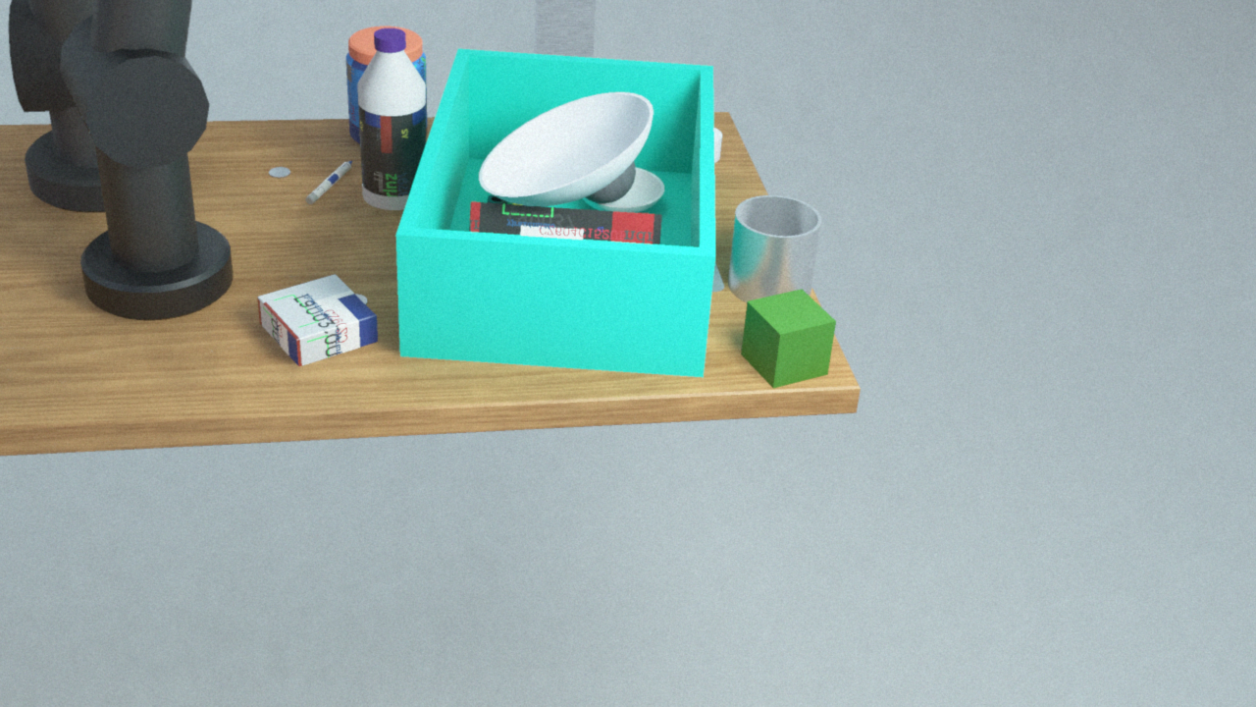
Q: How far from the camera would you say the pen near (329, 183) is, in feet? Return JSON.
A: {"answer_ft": 5.1}
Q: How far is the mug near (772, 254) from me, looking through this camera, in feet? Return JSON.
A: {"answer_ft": 4.5}
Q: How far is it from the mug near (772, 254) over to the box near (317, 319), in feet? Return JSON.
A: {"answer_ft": 1.3}
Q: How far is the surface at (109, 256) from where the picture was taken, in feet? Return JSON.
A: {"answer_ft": 4.5}
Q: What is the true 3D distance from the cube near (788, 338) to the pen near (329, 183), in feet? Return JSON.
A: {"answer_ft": 1.7}
